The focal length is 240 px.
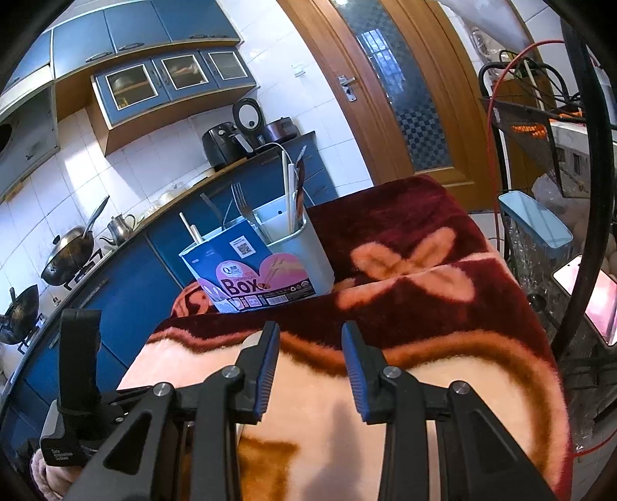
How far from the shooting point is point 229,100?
1350 millimetres

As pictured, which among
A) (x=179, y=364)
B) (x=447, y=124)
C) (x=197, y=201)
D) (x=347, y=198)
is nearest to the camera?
(x=179, y=364)

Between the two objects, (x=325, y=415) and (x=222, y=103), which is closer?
(x=325, y=415)

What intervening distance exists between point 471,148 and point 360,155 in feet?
2.362

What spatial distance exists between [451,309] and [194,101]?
5.093ft

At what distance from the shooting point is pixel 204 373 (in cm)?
23.9

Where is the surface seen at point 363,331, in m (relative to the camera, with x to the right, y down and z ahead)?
(0.048, 0.056, 0.201)

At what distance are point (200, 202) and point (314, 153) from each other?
3.044 feet

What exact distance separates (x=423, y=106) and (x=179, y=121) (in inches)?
59.39

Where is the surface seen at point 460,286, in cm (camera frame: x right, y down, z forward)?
(13.8, 1.7, 18.4)

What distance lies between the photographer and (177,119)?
1.127 m

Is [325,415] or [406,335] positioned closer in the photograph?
[325,415]

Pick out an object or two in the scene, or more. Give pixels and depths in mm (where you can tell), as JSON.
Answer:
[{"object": "wire rack", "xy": [540, 131]}, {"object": "light-blue container", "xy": [536, 224]}, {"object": "holder", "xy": [262, 270], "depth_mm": 259}, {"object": "wooden door", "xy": [405, 96], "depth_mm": 987}, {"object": "blue kitchen counter", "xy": [127, 270], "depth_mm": 637}]

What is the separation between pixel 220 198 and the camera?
3.070ft

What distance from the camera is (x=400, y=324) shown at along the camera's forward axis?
0.187 m

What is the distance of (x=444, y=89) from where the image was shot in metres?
0.841

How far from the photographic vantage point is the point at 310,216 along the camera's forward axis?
0.517 m

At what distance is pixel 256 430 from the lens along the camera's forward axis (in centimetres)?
15.7
